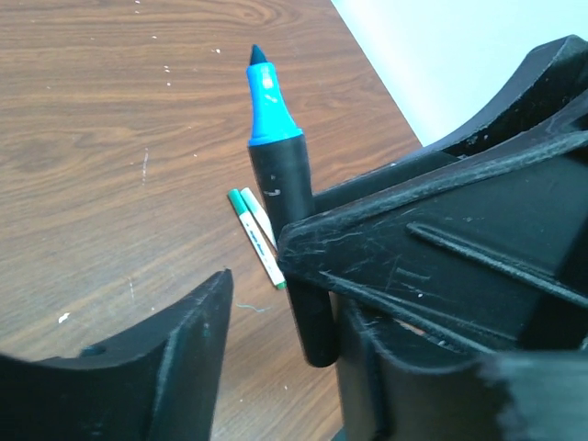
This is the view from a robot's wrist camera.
Pixel (34,336) and pixel (352,220) differ in depth, and the closer of them is pixel (352,220).
The camera depth at pixel (422,308) is 10.0 centimeters.
Pixel (455,201) is at a depth of 9.3 centimeters.
Measured in 3D, the distance from pixel (34,336) to pixel (283,320) is 21.7 centimeters.
